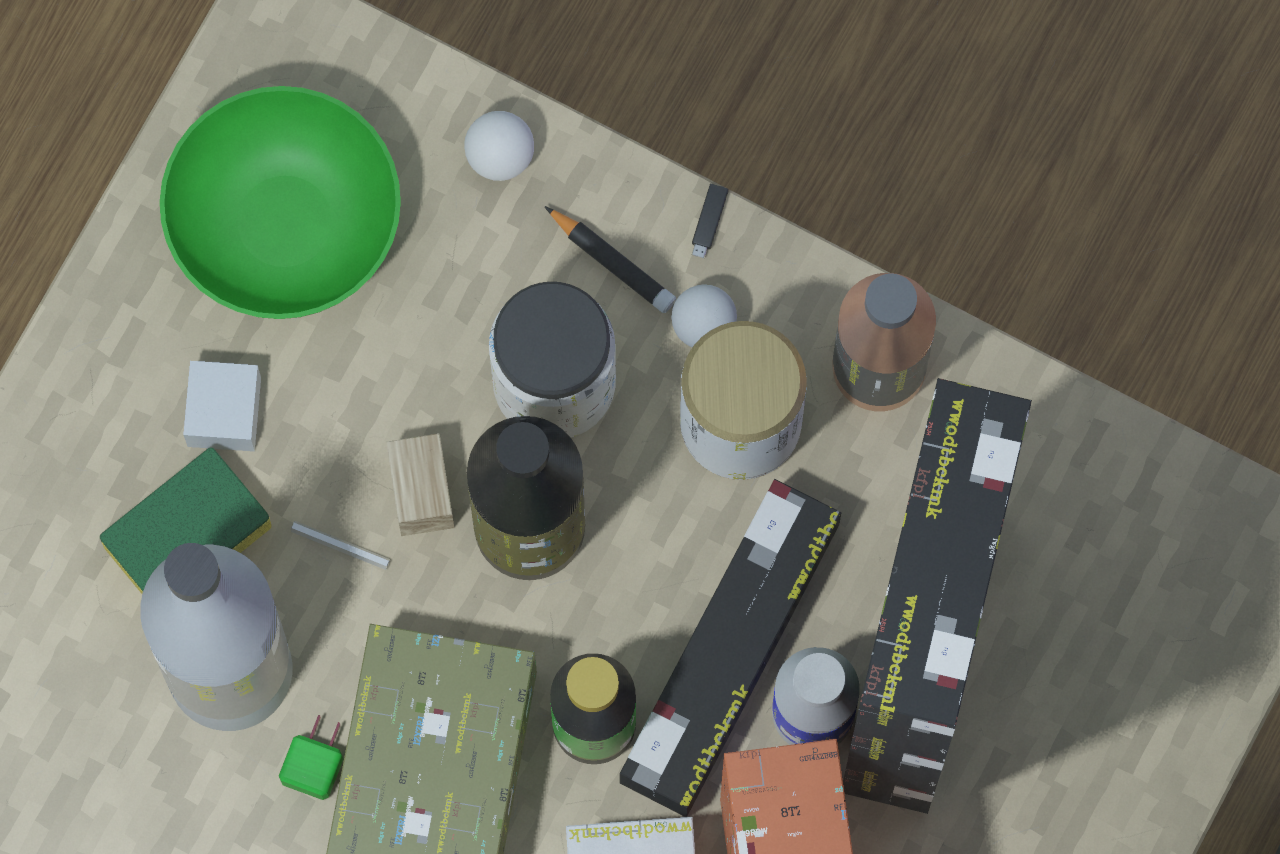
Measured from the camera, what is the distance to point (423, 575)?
340.5cm

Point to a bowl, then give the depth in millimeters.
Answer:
(280, 202), 3453 millimeters

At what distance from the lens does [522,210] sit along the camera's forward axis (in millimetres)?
3457

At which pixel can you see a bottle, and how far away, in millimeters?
(527, 497), 3236 millimeters

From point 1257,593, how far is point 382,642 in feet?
1.75

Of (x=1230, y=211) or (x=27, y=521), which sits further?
(x=1230, y=211)

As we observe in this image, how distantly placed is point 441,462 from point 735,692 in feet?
0.74

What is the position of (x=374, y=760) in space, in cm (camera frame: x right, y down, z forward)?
(-15.6, 19.6, 331.1)

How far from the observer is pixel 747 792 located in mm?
3204

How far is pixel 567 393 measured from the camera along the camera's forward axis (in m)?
3.32

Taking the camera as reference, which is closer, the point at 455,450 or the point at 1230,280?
the point at 455,450

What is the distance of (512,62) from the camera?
4390mm

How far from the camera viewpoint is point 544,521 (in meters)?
3.26

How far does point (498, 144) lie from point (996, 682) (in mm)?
445

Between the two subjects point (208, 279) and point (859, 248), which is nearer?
point (208, 279)

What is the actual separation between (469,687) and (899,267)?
43.71 inches

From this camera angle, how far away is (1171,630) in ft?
11.15

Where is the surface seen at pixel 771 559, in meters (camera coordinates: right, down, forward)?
(0.079, 0.079, 3.368)

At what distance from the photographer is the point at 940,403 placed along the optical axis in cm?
311.7
